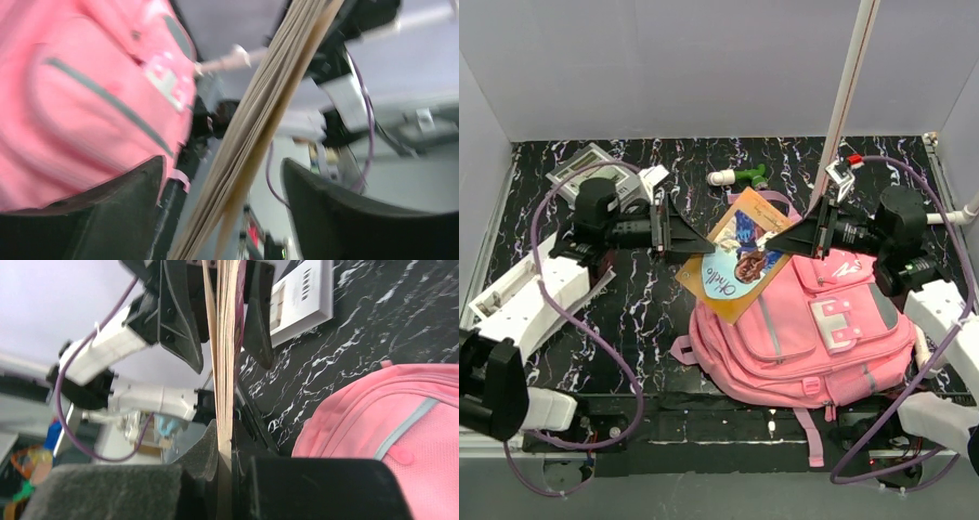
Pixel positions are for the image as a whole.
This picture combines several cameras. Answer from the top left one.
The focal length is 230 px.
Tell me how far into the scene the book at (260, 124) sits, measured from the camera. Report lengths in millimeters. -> Around 116 millimeters.
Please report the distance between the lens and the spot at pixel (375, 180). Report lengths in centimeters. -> 195.7 centimeters from the camera.
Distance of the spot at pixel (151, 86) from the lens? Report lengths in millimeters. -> Approximately 351 millimeters.
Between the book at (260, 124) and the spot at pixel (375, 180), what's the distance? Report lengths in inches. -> 89.2 inches or so.
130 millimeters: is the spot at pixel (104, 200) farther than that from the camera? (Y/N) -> N
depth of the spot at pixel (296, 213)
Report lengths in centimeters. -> Its depth is about 11.2 centimeters.
